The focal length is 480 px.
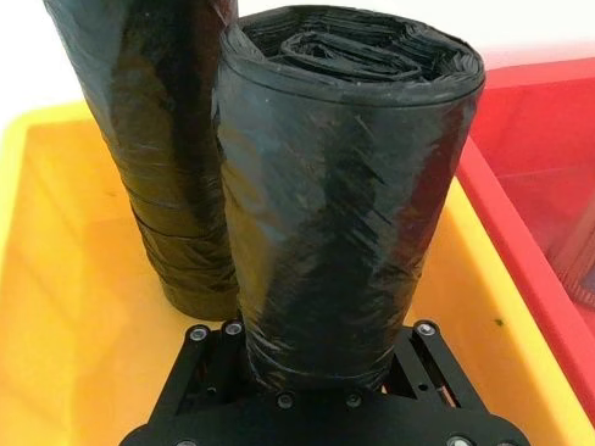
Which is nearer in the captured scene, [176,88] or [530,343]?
[176,88]

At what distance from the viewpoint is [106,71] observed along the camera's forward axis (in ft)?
0.396

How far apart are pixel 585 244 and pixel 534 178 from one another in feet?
0.263

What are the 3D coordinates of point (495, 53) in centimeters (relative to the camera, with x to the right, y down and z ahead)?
(10.6, -9.1, 25.6)

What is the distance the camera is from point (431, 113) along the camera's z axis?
74 millimetres

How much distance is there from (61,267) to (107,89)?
0.123 m

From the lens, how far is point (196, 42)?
11.8 centimetres

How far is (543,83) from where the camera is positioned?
0.771 ft

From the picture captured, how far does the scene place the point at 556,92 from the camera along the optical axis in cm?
24.1

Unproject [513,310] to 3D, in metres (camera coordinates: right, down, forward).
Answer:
(0.071, 0.029, 0.157)

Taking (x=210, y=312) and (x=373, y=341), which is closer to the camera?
(x=373, y=341)

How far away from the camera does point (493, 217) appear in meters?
0.183

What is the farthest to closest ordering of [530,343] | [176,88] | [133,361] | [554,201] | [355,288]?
[554,201] > [133,361] > [530,343] > [176,88] > [355,288]

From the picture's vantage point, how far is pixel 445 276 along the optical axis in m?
0.192

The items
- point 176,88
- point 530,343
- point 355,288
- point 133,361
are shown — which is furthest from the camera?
point 133,361

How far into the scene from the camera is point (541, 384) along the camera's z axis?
14.2 centimetres

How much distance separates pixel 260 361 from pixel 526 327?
0.087 meters

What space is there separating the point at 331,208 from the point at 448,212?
113 millimetres

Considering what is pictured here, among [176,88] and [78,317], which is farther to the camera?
[78,317]

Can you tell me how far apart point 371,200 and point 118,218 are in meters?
0.210

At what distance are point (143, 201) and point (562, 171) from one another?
25.2 centimetres

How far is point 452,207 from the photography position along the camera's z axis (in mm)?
185

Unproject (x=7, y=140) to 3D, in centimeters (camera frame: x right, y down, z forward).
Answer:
(-12.2, -3.5, 20.0)
